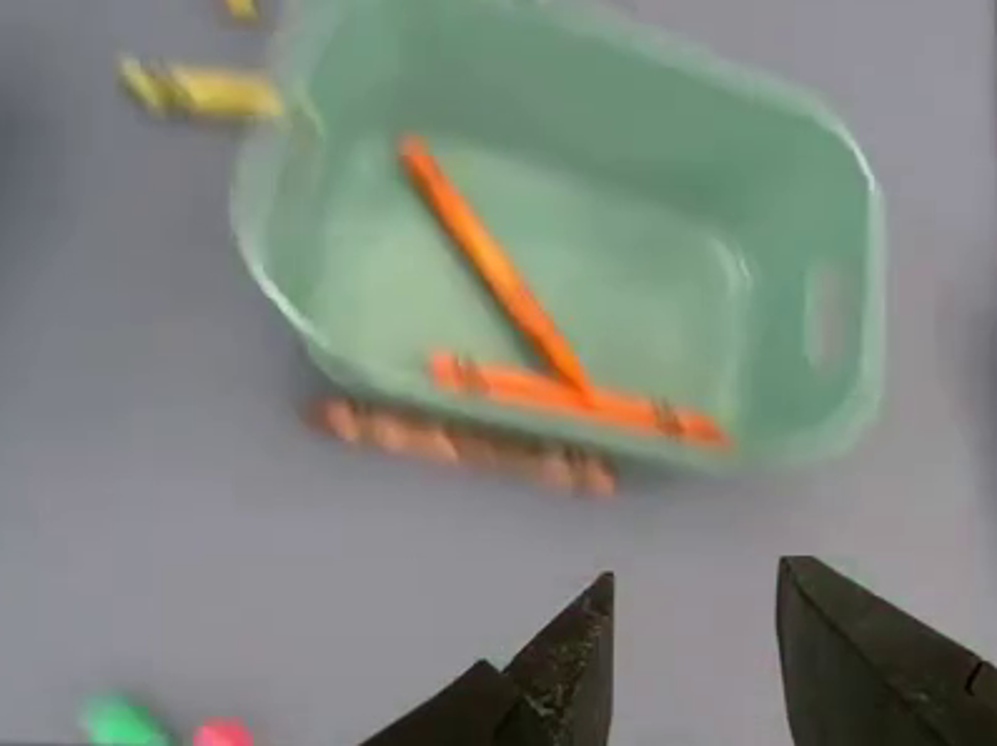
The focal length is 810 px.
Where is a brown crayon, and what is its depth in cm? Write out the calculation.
Position in the image: (457, 441)
Edges: (306, 412), (614, 478)
Size in pixels = sqrt((614 - 306)^2 + (478 - 412)^2) = 315 px
Physical size ≈ 8.8 cm
Depth = focal length * physical size / size in pixels = 810 * 8.8 / 315 = 22.6 cm
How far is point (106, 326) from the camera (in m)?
0.21
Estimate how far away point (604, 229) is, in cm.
26.2
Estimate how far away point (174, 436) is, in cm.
21.0
